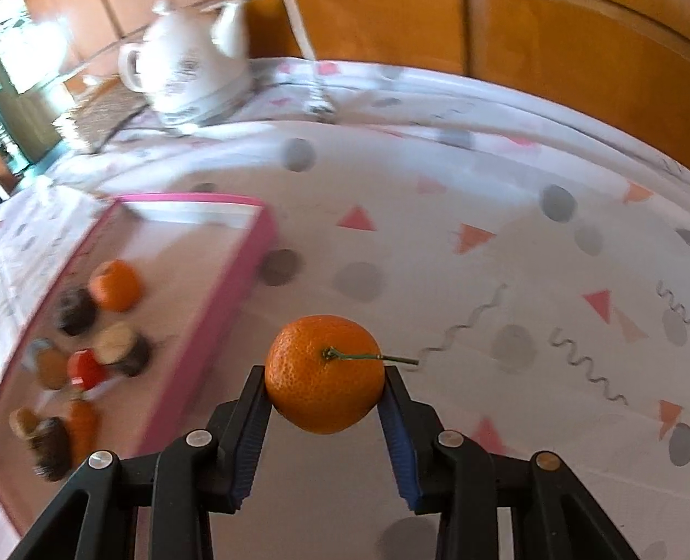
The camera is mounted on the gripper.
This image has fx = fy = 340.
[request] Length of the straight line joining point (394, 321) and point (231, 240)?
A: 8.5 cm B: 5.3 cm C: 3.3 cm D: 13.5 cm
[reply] D
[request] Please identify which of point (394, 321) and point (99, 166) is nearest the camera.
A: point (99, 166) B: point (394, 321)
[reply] B
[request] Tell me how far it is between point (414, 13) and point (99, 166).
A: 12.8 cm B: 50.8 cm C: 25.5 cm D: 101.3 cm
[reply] B
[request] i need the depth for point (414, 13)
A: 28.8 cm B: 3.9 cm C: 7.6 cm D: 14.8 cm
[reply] A
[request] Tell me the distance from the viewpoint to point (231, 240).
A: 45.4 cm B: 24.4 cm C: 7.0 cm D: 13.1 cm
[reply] B
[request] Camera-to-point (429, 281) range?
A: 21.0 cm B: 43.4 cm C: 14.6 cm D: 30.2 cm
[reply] A
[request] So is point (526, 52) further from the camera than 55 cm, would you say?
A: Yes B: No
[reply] B
